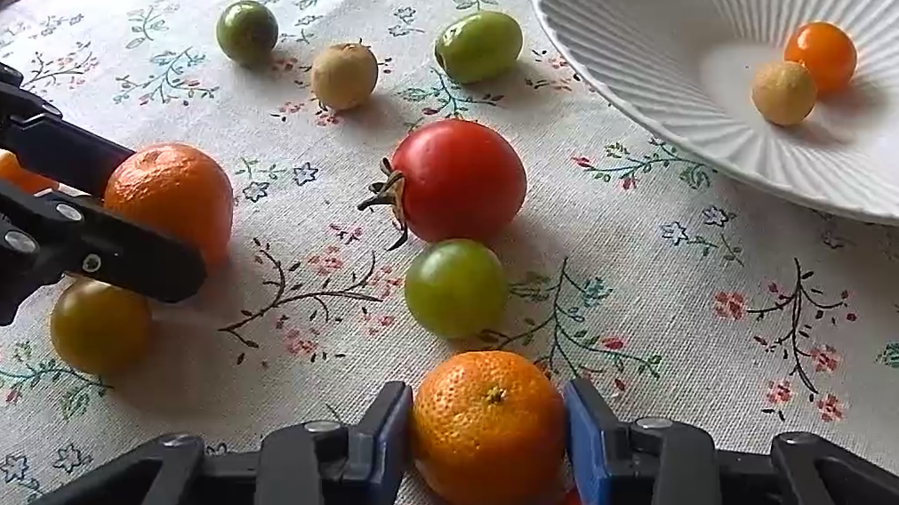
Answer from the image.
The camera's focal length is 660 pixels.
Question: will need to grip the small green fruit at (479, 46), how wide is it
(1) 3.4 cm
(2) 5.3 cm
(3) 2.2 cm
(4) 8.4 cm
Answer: 1

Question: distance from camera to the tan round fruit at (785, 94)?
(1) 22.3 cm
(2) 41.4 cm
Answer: 1

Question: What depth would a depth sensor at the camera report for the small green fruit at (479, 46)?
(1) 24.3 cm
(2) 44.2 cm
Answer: 1

